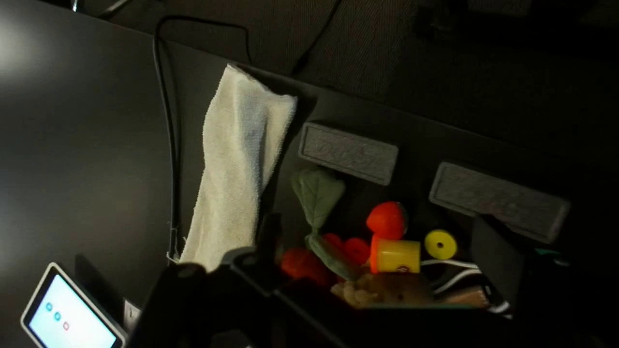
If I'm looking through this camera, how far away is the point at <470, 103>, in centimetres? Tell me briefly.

The point at <470, 103> lies at roughly 109.4 cm from the camera.

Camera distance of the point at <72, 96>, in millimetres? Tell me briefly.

Along the camera's viewing axis, the point at <72, 96> is 715 mm out.

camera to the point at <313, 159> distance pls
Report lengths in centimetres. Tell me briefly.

The point at <313, 159> lies at roughly 44.9 cm from the camera.

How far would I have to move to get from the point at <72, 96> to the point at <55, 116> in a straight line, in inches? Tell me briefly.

The distance of the point at <72, 96> from the point at <55, 116> is about 3.2 in.

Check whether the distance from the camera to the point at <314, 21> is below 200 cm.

Yep

